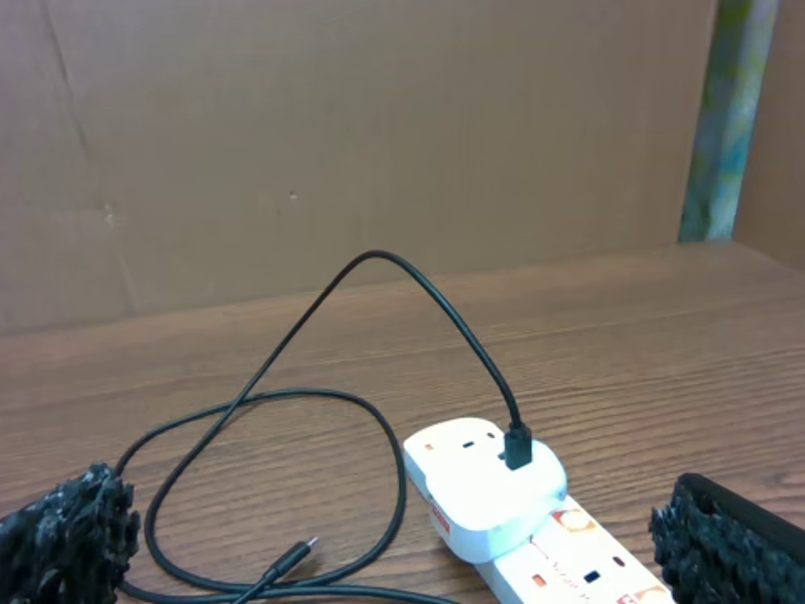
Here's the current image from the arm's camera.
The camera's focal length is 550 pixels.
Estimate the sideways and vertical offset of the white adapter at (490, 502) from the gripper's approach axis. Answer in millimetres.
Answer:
40 millimetres to the right, then 127 millimetres down
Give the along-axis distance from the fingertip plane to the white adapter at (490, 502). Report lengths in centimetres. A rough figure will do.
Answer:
13 centimetres
